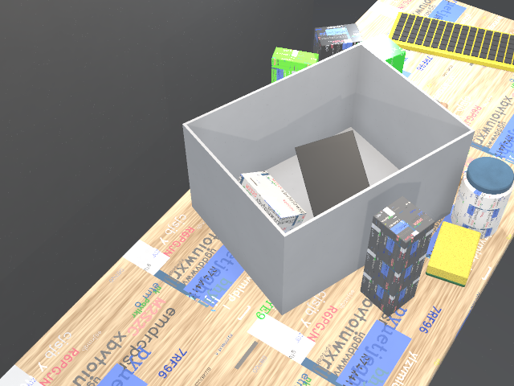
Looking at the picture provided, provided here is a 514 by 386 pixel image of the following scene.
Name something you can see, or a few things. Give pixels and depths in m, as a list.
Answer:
- box (396,255): 1.123 m
- sponge (453,254): 1.290 m

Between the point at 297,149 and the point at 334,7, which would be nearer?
the point at 297,149

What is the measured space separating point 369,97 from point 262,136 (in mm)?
236

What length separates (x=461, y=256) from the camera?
128.7 centimetres

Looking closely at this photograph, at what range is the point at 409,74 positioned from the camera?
5.481 feet

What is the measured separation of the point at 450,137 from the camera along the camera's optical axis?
1283mm

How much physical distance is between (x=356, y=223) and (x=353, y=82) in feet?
1.249

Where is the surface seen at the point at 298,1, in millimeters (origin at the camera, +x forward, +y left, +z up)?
(2074, -119, 551)

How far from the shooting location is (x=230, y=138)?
1336 mm

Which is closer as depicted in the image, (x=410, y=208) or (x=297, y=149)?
(x=410, y=208)

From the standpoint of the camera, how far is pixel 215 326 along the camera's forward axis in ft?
4.046

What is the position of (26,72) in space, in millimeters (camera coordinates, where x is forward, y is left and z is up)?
(1292, 414, 215)

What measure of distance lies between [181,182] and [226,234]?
2.203 ft

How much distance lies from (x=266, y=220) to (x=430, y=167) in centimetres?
30.8

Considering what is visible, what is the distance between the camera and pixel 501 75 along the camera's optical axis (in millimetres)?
1664

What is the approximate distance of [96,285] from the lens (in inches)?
50.79

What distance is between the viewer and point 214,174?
122.2 centimetres

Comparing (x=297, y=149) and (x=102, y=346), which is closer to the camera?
(x=102, y=346)
